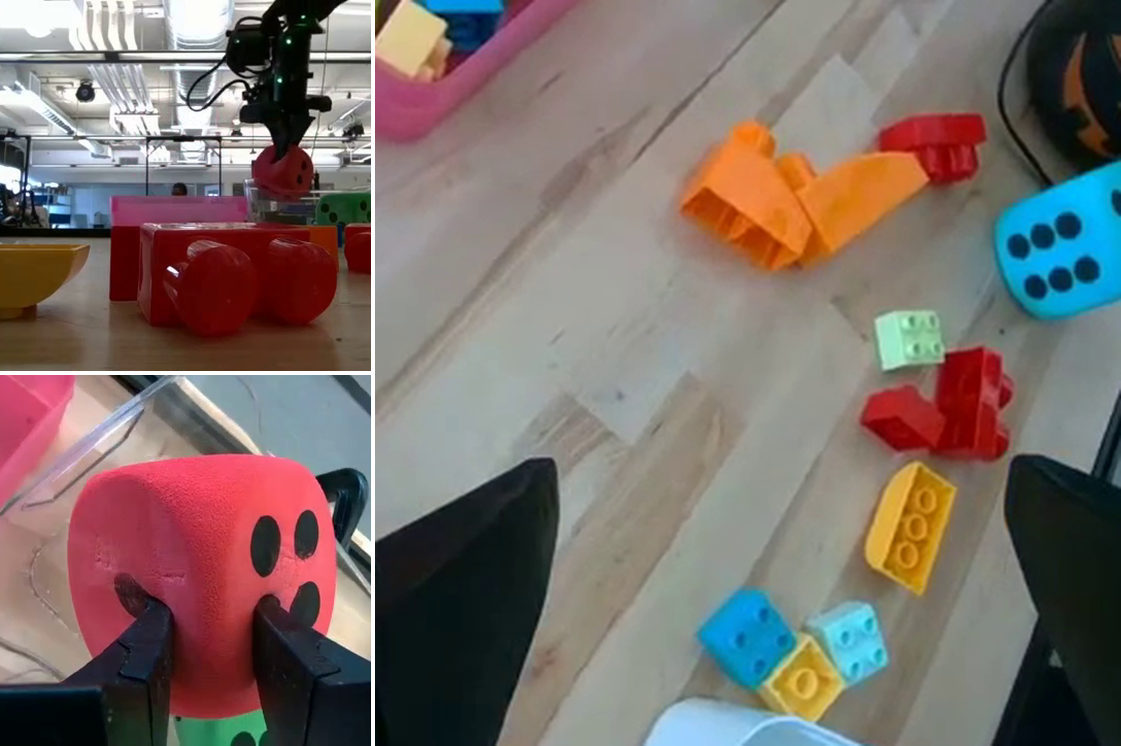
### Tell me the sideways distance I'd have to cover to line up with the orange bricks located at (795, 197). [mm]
Just about 27 mm to the right.

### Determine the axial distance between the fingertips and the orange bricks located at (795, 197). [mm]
Roughly 293 mm ahead of the tips.

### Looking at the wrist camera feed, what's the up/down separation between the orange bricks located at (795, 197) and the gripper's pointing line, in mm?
4 mm up in the tool frame.

